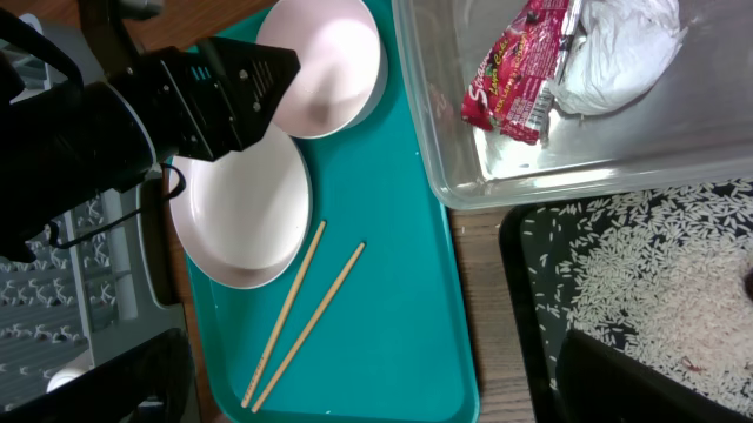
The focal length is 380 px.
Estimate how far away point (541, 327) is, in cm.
28.9
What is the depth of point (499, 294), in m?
0.302
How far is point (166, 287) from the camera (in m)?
0.458
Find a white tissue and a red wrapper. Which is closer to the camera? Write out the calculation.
White tissue: at (618, 64), depth: about 22.2 cm
Red wrapper: at (508, 99), depth: about 26.7 cm
Depths: 22.2 < 26.7
Answer: white tissue
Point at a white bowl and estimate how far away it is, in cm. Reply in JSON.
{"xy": [325, 28], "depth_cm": 33.5}
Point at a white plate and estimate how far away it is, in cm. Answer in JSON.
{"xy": [241, 209], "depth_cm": 40.8}
